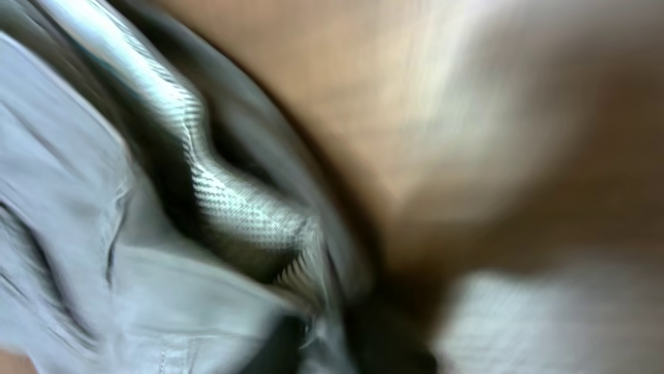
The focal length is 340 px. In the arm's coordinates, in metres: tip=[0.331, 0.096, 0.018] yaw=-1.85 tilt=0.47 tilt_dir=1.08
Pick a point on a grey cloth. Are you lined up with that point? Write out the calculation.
Grey cloth: at (126, 302)
Where the gripper would land: (333, 302)
Gap right in the picture ≈ -0.121 m
Gap up in the picture ≈ -0.049 m
Picture right, in the arm's axes = (cos(yaw), sin(yaw)) = (cos(-1.85), sin(-1.85)) = (-0.276, -0.961)
Picture up, in the arm's axes = (-sin(yaw), cos(yaw)) = (0.961, -0.276)
Move = gap right × picture right + gap up × picture up = -0.121 × (-0.276, -0.961) + (-0.049) × (0.961, -0.276) = (-0.014, 0.130) m
New position = tip + move = (0.331, 0.096) + (-0.014, 0.130) = (0.317, 0.226) m
Distance to move = √((-0.014)² + 0.130²) = 0.131 m
Lined up (within 0.02 m)? 0.131 ≥ 0.02, so no
